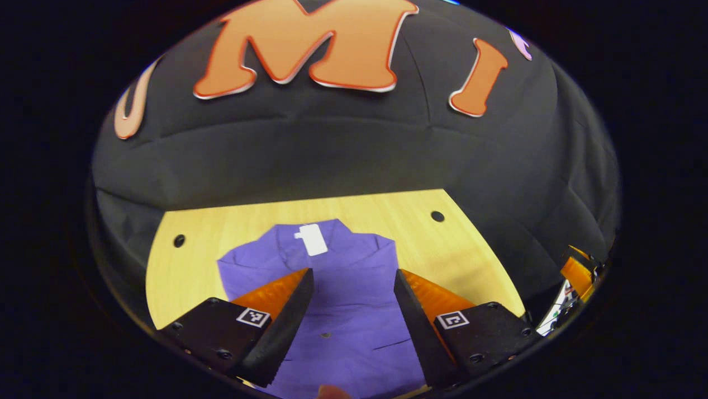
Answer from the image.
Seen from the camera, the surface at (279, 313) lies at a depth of 7.5 centimeters.
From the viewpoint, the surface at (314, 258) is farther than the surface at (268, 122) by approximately 11.9 centimeters.
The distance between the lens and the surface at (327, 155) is 42.0 centimeters.
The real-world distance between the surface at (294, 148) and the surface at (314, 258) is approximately 30.5 centimeters.
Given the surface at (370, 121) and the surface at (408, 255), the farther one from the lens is the surface at (408, 255).
